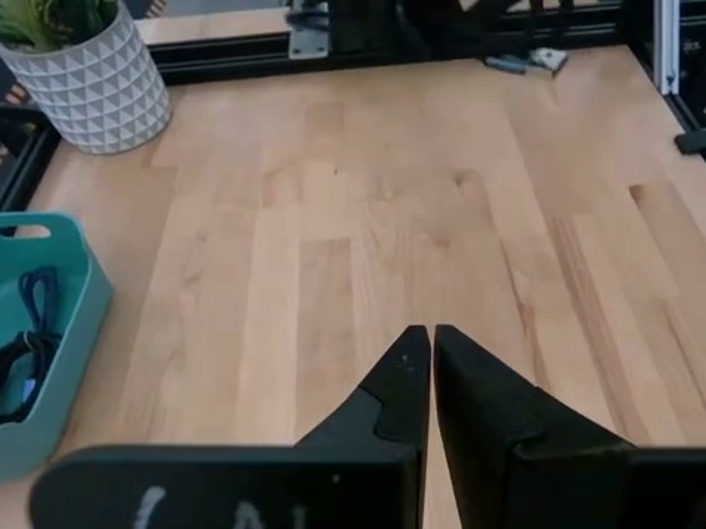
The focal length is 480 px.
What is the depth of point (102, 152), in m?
0.542
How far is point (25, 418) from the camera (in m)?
0.315
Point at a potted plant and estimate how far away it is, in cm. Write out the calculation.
Position in the image: (71, 46)
Endpoints: (30, 91), (139, 34)
Size in the image = sqrt((139 - 30)^2 + (91 - 34)^2) = 123 px
Physical size: about 12.2 cm
Distance from the camera = focal length * physical size / size in the image = 480 * 12.2 / 123 = 47.6 cm
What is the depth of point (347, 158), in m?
0.523
